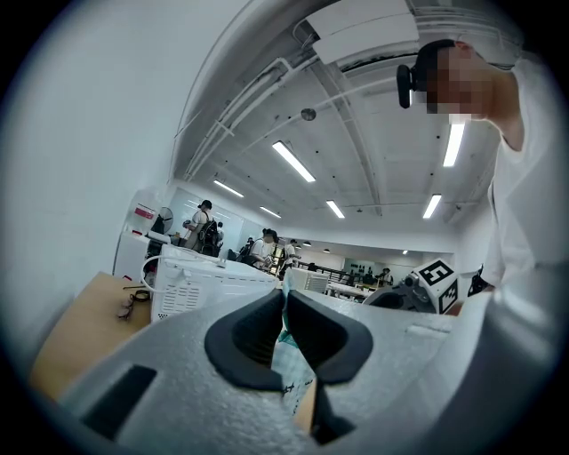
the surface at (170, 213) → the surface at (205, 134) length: 2.65 metres
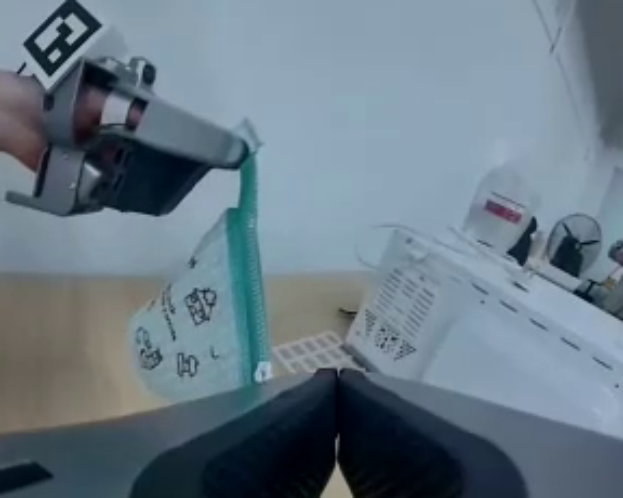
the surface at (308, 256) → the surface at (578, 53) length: 2.54 metres
